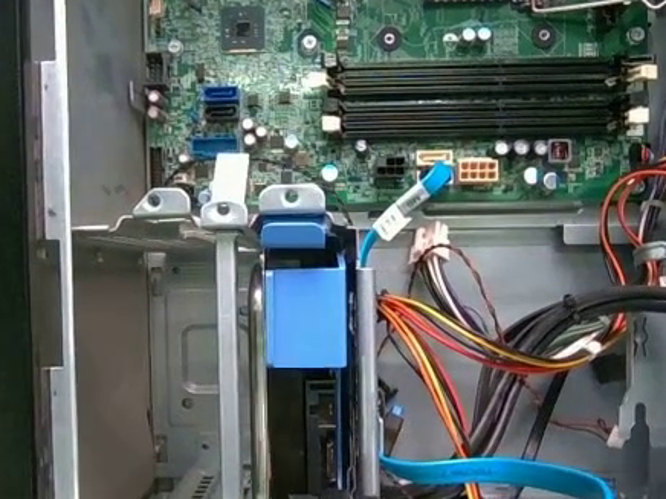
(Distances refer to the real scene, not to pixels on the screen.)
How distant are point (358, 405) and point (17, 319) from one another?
9.2cm

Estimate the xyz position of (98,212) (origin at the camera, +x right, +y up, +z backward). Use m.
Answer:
(-0.095, 0.015, -0.241)

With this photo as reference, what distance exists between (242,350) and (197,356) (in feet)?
0.517

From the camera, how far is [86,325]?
21.7 centimetres

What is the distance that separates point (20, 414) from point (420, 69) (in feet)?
0.774

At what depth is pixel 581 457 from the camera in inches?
12.39

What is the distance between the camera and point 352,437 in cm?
16.7

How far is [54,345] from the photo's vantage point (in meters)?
0.147

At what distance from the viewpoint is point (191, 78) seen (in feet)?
0.991

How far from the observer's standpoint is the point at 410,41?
306 millimetres

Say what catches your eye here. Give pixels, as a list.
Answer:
- thin blue data cable (498, 476)

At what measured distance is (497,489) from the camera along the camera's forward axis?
0.968 feet

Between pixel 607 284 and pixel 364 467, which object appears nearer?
pixel 364 467

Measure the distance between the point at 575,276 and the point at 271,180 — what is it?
6.39 inches

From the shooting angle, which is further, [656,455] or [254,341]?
[656,455]

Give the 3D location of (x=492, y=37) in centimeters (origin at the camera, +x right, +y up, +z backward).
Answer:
(7.8, 10.3, -30.6)

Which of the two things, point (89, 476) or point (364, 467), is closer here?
point (364, 467)

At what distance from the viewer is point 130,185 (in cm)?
28.1
